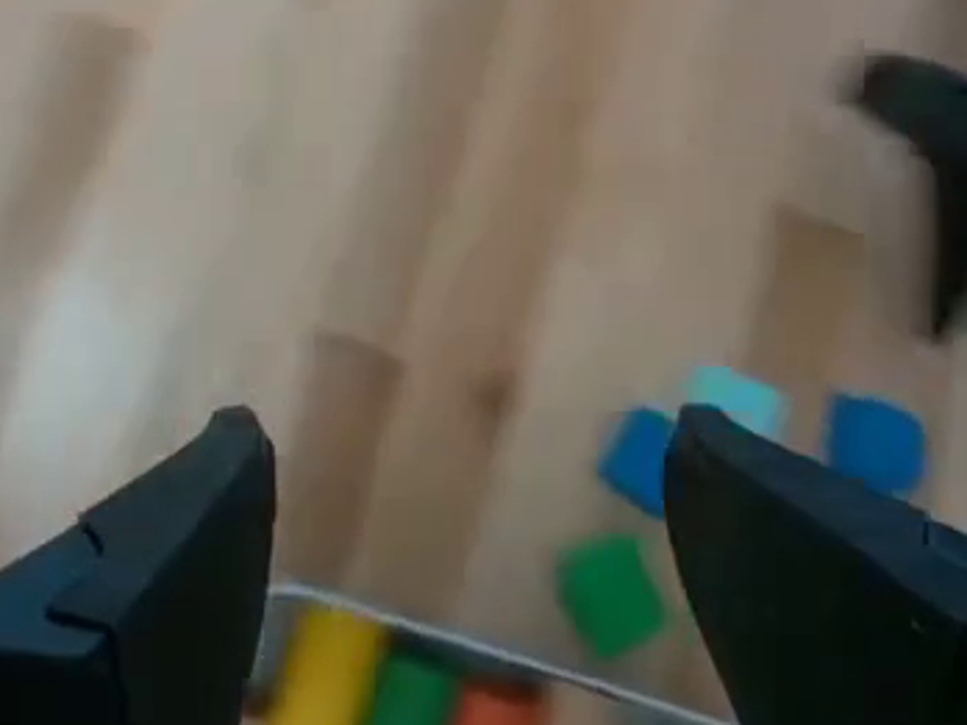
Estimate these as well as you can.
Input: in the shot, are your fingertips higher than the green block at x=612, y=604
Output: yes
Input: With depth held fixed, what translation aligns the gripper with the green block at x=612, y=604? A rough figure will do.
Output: right: 3 inches, down: 6 inches
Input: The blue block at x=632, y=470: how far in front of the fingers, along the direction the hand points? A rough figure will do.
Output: around 8 inches
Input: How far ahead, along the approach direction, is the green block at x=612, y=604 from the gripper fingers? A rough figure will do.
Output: around 7 inches
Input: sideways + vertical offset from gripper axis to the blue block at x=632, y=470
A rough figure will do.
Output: right: 3 inches, down: 5 inches
